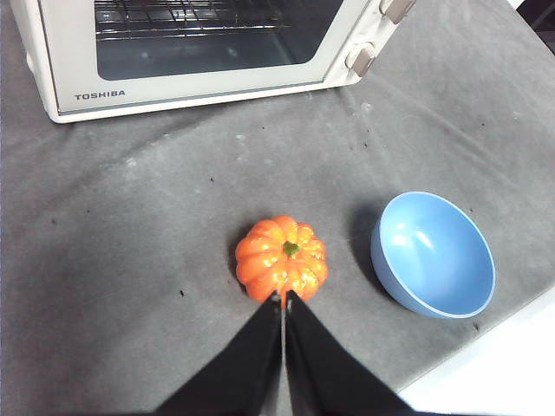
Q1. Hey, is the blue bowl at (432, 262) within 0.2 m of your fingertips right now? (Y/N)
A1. N

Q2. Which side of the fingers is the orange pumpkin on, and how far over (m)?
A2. 0.004 m to the left

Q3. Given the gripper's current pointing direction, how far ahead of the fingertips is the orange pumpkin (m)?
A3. about 0.203 m

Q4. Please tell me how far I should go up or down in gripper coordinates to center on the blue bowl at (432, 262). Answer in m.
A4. 0.146 m down

